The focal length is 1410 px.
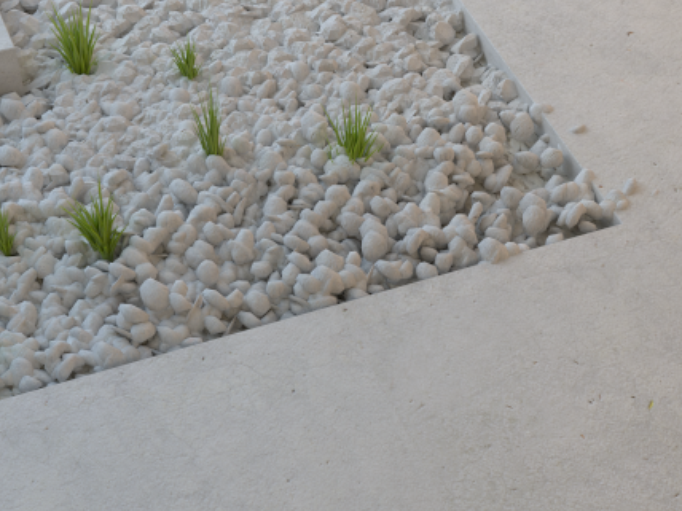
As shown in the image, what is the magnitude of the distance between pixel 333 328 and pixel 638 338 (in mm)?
476

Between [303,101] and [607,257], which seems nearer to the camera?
[607,257]

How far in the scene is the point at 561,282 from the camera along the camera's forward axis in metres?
2.26

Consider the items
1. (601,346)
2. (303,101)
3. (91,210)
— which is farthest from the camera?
(303,101)

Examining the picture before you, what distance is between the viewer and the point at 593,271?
2279 millimetres

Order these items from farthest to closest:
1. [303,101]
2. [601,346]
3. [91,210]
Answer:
[303,101]
[91,210]
[601,346]

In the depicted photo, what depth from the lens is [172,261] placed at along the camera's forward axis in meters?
2.29

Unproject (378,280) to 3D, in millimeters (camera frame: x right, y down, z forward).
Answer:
(62, 42, 2317)

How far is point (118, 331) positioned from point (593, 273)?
760mm

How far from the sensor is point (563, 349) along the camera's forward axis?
7.09 ft

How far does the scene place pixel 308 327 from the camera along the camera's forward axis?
86.0 inches

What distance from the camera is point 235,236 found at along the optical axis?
91.3 inches

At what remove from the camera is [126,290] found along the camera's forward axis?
7.37 ft

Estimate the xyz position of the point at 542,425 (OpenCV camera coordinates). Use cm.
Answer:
(30, 25, 206)

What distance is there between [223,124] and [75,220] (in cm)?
38

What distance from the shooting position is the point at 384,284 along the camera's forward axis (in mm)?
2324

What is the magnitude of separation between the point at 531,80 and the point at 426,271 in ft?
1.70

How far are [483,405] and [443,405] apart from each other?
6 centimetres

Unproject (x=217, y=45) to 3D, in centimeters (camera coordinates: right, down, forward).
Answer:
(-22, -38, 270)

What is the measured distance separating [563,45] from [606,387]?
0.83m

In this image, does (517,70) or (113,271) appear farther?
(517,70)

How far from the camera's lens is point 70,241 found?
230 cm
